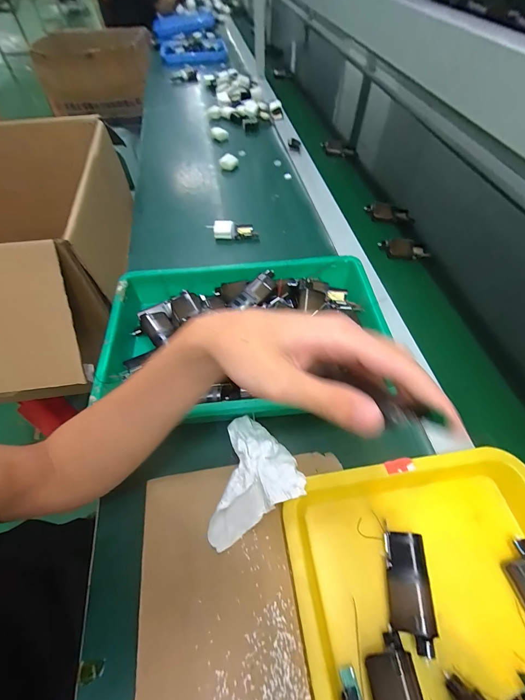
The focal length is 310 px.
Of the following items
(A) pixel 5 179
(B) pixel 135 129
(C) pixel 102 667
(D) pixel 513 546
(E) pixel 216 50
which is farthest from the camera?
(B) pixel 135 129

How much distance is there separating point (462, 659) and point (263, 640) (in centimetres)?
17.1

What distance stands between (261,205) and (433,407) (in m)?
0.84

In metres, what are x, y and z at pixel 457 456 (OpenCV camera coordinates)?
(0.211, 0.116, 0.338)

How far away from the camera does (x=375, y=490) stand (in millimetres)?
338

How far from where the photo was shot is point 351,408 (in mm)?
171

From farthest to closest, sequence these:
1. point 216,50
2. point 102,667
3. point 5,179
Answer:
point 216,50, point 5,179, point 102,667

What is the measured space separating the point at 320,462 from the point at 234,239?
45.9 cm

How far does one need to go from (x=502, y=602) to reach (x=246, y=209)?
903 mm

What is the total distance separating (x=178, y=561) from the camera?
1.037 ft

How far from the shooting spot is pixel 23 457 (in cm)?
26.0

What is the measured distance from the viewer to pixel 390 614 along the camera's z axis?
0.28 m

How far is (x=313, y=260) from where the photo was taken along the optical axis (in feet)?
1.61

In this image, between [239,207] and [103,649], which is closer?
[103,649]

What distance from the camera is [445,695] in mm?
251

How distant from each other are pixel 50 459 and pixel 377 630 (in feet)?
1.06

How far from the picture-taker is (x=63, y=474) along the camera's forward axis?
0.27 m

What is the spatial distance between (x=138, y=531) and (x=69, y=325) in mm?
285

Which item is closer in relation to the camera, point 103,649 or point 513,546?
point 103,649

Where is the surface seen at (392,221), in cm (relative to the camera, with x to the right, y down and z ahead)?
(28.3, -27.8, 67.7)

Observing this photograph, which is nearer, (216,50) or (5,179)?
(5,179)

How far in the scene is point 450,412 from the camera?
171 mm

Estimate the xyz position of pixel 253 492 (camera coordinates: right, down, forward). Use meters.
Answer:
(-0.010, 0.155, 0.335)
